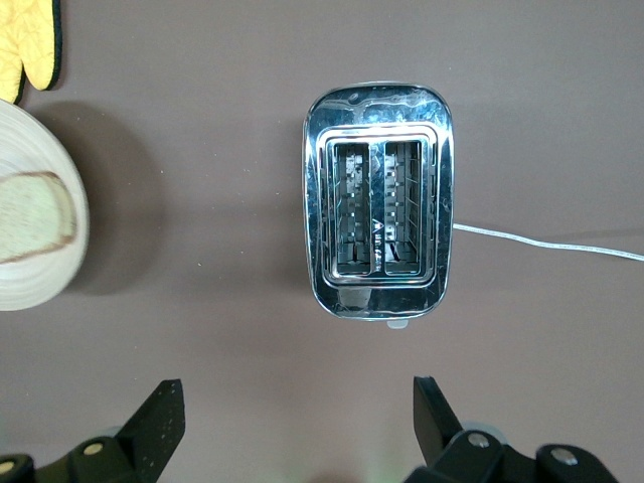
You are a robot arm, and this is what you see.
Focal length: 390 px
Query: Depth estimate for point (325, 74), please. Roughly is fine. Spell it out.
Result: fifty-five centimetres
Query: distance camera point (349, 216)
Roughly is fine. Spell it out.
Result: fifty centimetres
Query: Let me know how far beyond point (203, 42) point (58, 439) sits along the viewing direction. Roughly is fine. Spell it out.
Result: seventeen centimetres
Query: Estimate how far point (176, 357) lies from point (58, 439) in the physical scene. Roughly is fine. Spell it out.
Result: thirty centimetres
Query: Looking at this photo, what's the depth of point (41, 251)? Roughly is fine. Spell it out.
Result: sixty-one centimetres
